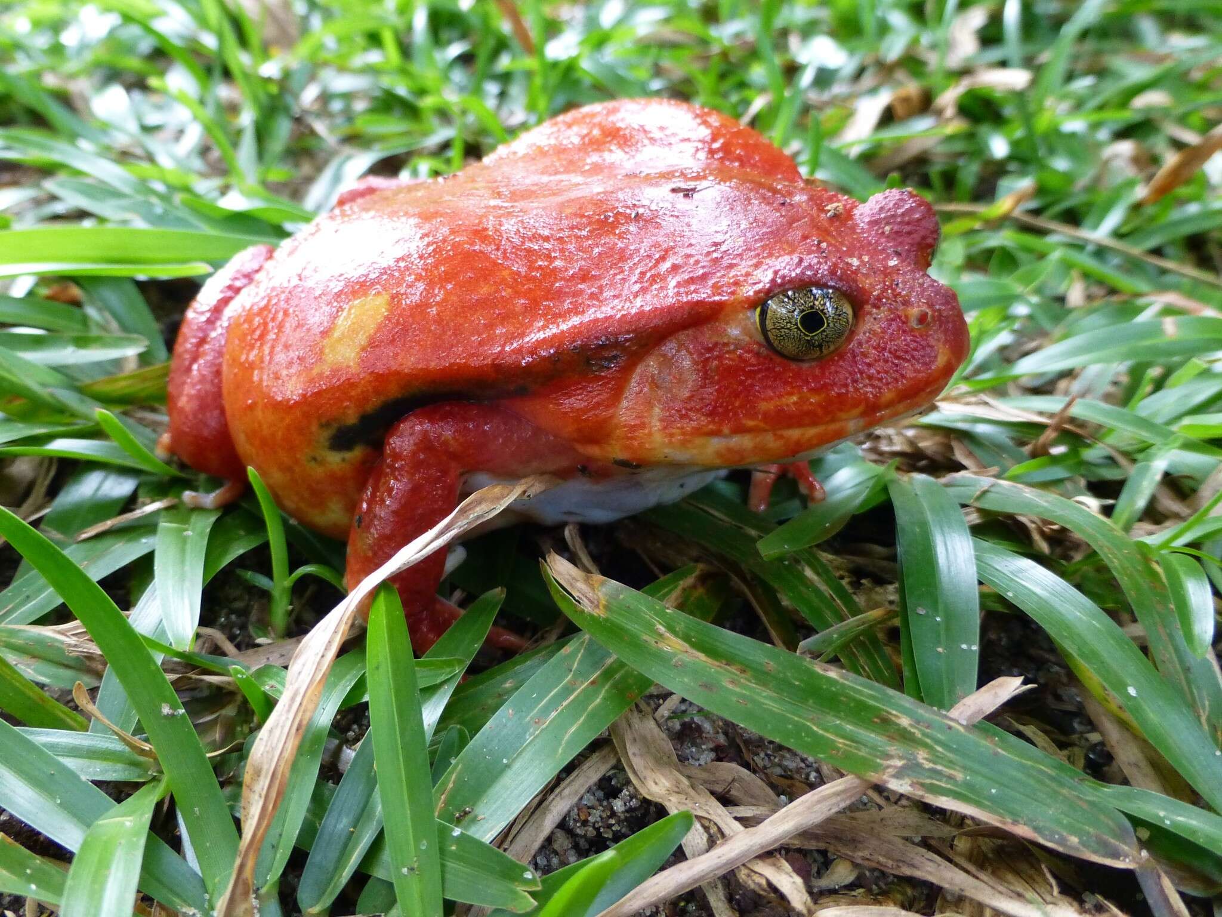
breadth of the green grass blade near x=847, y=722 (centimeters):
0.9
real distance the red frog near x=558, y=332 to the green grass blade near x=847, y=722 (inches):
2.0
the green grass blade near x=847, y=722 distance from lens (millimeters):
106
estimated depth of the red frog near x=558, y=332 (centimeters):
11.4
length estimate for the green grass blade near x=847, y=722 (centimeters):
6.4
